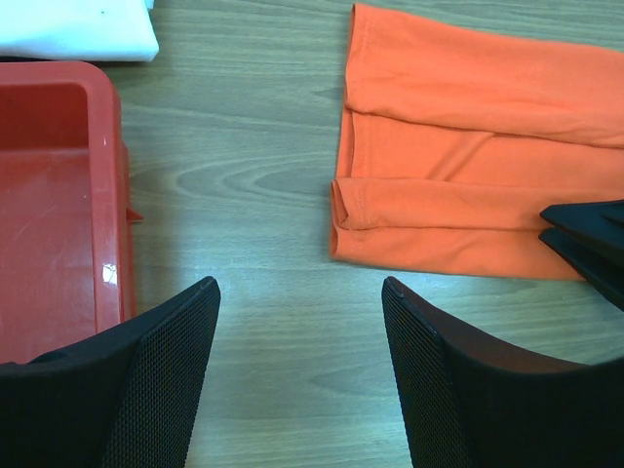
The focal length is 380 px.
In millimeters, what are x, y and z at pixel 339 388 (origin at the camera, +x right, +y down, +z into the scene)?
(18, 106, 271)

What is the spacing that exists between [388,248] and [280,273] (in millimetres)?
81

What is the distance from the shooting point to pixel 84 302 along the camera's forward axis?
0.834 ft

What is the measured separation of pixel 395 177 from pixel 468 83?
109mm

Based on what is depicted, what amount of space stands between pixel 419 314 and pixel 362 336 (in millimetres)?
183

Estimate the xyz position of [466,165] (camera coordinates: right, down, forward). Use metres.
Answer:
(0.124, -0.060, 0.310)

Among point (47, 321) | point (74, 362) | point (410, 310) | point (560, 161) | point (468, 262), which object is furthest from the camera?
point (560, 161)

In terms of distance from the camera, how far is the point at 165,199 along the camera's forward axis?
0.276 metres

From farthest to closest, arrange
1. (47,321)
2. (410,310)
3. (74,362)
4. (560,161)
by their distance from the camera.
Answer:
(560,161) > (47,321) > (410,310) > (74,362)

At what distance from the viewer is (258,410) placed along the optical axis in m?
0.261

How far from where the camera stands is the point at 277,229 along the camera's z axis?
283 mm

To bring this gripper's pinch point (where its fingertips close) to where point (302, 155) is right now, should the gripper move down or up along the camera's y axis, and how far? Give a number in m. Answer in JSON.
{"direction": "up", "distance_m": 0.083}

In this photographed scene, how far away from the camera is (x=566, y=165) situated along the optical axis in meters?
0.323

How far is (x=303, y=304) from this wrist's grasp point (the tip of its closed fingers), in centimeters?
13.1

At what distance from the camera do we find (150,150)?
11.02 inches

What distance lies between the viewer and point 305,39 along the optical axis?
0.311m

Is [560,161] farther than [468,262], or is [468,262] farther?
[560,161]

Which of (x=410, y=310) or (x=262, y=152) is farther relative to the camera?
(x=262, y=152)

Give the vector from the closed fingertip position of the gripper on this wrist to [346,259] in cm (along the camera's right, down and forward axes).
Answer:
(2.9, -0.4, 12.4)

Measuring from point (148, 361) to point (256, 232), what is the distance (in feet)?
0.640

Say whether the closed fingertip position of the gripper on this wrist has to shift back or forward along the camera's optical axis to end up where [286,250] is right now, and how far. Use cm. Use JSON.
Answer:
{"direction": "forward", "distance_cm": 13.2}

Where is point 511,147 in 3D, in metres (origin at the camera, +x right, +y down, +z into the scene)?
(0.166, -0.076, 0.319)

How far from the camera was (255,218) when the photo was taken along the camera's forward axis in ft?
0.926

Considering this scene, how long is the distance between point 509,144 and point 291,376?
10.14 inches

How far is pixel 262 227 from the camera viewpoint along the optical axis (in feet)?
0.925

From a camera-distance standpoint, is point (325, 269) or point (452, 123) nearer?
point (325, 269)

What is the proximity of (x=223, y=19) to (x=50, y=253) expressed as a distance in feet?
0.724
